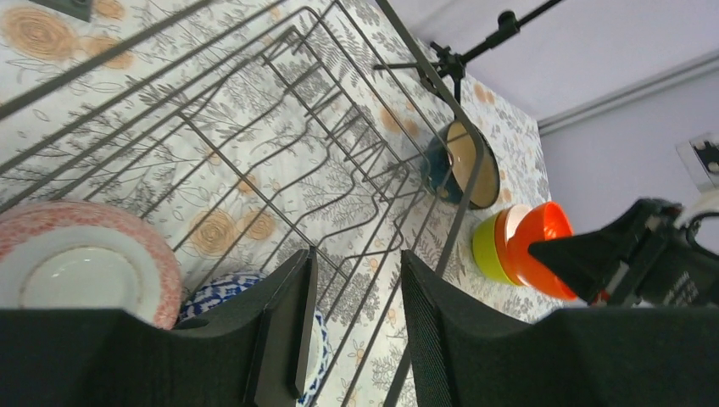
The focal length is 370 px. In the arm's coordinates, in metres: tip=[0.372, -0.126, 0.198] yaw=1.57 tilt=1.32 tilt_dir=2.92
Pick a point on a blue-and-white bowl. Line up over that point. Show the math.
Blue-and-white bowl: pixel (233, 283)
Spot straight below the gripper: (220, 290)
Offset right in the picture ≈ 0.006 m
Offset up in the picture ≈ 0.004 m
Picture right, in the arm's axes = (cos(yaw), sin(yaw)) = (cos(1.57), sin(1.57)) = (0.001, 1.000)
Picture up, in the arm's axes = (-sin(yaw), cos(yaw)) = (-1.000, 0.001)
Move = offset right * picture right + offset up * picture up = 0.006 * (0.001, 1.000) + 0.004 * (-1.000, 0.001) = (-0.004, 0.006) m
Target = tip + move = (0.372, -0.126) + (-0.004, 0.006) = (0.368, -0.120) m
Length of the move = sqrt((-0.004)^2 + 0.006^2) = 0.007 m
Lined up to begin with (within 0.02 m)? 0.007 < 0.02, so yes
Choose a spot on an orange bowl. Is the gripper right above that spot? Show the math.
Orange bowl: pixel (545, 225)
Spot straight below the gripper: (220, 290)
Offset right in the picture ≈ 0.322 m
Offset up in the picture ≈ 0.092 m
Picture right, in the arm's axes = (cos(yaw), sin(yaw)) = (cos(1.57), sin(1.57)) = (0.001, 1.000)
Picture up, in the arm's axes = (-sin(yaw), cos(yaw)) = (-1.000, 0.001)
Move = offset right * picture right + offset up * picture up = 0.322 * (0.001, 1.000) + 0.092 * (-1.000, 0.001) = (-0.092, 0.322) m
Target = tip + move = (0.372, -0.126) + (-0.092, 0.322) = (0.280, 0.196) m
Length of the move = sqrt((-0.092)^2 + 0.322^2) = 0.335 m
Lined up (within 0.02 m)? 0.335 >= 0.02, so no
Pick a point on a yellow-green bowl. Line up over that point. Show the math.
Yellow-green bowl: pixel (482, 239)
Spot straight below the gripper: (220, 290)
Offset right in the picture ≈ 0.366 m
Offset up in the picture ≈ 0.105 m
Picture right, in the arm's axes = (cos(yaw), sin(yaw)) = (cos(1.57), sin(1.57)) = (0.001, 1.000)
Picture up, in the arm's axes = (-sin(yaw), cos(yaw)) = (-1.000, 0.001)
Move = offset right * picture right + offset up * picture up = 0.366 * (0.001, 1.000) + 0.105 * (-1.000, 0.001) = (-0.105, 0.366) m
Target = tip + move = (0.372, -0.126) + (-0.105, 0.366) = (0.267, 0.240) m
Length of the move = sqrt((-0.105)^2 + 0.366^2) = 0.381 m
Lined up to begin with (within 0.02 m)? 0.381 >= 0.02, so no
